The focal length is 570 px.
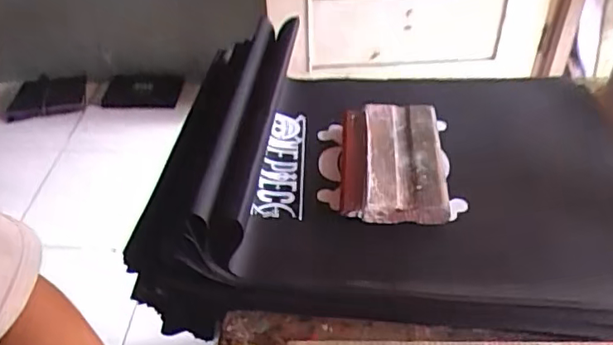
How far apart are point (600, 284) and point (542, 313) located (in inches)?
2.40

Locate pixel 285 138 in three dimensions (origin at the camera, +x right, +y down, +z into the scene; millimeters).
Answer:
(-27, -44, 720)

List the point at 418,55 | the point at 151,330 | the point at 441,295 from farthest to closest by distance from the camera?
the point at 418,55
the point at 151,330
the point at 441,295

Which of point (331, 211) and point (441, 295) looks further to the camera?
point (331, 211)

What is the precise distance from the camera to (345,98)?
875 mm

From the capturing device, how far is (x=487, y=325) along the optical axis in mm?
523

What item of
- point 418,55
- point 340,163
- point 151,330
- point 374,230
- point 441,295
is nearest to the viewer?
point 441,295

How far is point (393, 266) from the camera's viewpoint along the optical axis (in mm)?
540

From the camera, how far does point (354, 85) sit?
0.84 meters

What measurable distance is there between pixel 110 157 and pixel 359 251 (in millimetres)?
1519

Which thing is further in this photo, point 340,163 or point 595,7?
point 595,7

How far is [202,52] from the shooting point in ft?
4.75

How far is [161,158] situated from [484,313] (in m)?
1.51

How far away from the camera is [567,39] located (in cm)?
192.0

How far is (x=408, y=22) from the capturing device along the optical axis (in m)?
1.76

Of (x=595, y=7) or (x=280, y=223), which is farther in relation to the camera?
(x=595, y=7)

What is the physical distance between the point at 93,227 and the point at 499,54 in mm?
1450

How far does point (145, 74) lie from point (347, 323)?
1.70 meters

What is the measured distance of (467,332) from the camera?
53.0 centimetres

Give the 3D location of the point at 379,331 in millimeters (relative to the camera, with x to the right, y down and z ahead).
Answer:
(71, 153, 547)

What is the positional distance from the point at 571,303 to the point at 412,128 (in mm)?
262

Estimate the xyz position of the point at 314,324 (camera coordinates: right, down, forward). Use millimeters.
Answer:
(8, 149, 556)

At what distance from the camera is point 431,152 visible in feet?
2.12
